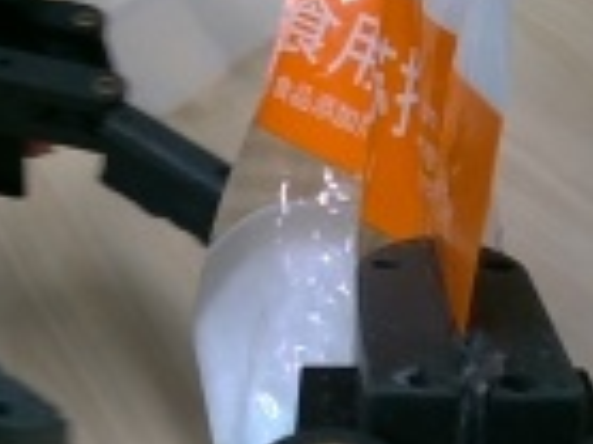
(1) Does the point at (83,49) appear deeper in the image than the point at (70,386)?
Solution: No.
(2) The point at (582,32) vs the point at (202,202), which is nearer the lens?
Solution: The point at (202,202).
(3) What's the length of the vector from the point at (83,49) to the point at (10,292)?
Solution: 12.6 cm.
(4) Please tell me whether the point at (10,292) or the point at (475,164) is farther from the camera.
Solution: The point at (10,292).
(5) Judging from the image, how far is the point at (87,181) from the point at (475,164)?
Solution: 27.8 cm.
(6) How distant is the point at (582,32) from the point at (202,202)?
Solution: 15.4 cm.
(7) Let me know the depth of the point at (87,181).
Solution: 34.9 cm.
